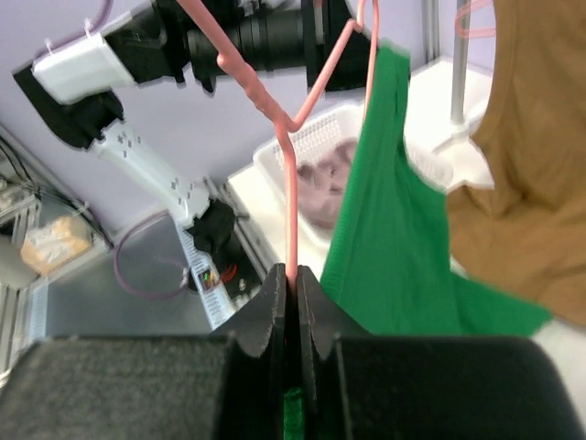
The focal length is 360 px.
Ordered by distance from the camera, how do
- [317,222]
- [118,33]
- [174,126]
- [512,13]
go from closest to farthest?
[118,33], [512,13], [317,222], [174,126]

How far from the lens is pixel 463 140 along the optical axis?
0.77 m

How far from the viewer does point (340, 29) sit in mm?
307

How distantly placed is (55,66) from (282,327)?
0.46 m

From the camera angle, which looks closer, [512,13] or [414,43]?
[512,13]

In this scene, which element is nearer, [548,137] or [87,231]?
[548,137]

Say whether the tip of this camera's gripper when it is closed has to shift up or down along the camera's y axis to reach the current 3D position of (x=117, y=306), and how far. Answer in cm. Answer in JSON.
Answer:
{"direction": "down", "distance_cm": 15.4}

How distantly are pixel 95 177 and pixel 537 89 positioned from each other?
86.4 centimetres

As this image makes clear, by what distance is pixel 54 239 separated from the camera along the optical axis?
84.0 cm

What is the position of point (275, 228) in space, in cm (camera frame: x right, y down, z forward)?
(-4.6, 1.0, 76.2)

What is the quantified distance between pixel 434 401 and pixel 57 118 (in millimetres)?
545

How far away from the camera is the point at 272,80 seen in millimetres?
884

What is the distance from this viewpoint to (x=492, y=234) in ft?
1.93

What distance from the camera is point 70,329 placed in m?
0.74

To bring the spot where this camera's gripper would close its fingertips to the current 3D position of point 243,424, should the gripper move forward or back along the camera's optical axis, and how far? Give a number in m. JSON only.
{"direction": "back", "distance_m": 0.107}

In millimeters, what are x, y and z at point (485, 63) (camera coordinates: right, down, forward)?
(481, -407, 903)

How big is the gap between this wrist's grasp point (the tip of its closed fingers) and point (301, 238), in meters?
0.56

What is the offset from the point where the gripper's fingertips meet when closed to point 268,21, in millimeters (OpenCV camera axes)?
(-23, -196, 162)

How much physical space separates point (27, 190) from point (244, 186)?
1.580 feet

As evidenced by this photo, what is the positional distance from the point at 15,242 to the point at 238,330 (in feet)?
3.24

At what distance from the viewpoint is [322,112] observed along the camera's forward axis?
3.237 ft

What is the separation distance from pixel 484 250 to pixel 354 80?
393 mm

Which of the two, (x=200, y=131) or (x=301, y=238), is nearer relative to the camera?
(x=301, y=238)

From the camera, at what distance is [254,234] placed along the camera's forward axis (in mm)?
768

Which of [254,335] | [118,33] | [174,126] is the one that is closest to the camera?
[254,335]

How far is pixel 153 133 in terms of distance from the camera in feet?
2.73

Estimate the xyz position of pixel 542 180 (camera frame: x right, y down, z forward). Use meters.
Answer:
(0.384, -0.068, 0.554)
